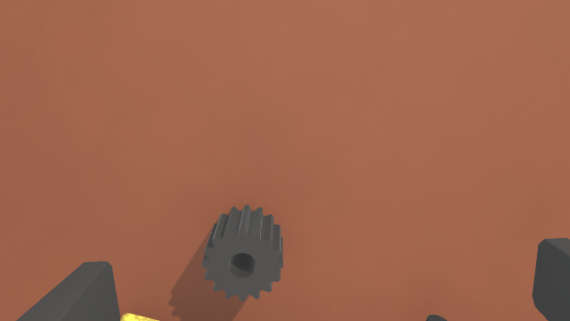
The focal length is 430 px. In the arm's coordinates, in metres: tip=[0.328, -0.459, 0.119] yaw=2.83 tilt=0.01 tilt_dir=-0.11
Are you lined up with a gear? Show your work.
Gear: at (243, 266)
Going straight down, the gripper lands at: (307, 182)
Offset right in the picture ≈ -0.027 m
Offset up in the picture ≈ -0.029 m
Picture right, in the arm's axes = (cos(yaw), sin(yaw)) = (cos(2.83), sin(2.83)) = (-0.952, 0.307)
Picture up, in the arm's axes = (-sin(yaw), cos(yaw)) = (-0.307, -0.952)
Move = offset right × picture right + offset up × picture up = -0.027 × (-0.952, 0.307) + (-0.029) × (-0.307, -0.952) = (0.035, 0.019) m
Target = tip + move = (0.328, -0.459) + (0.035, 0.019) = (0.363, -0.440) m
Distance to move = √(0.035² + 0.019²) = 0.040 m
Lined up (within 0.02 m)? 0.040 ≥ 0.02, so no
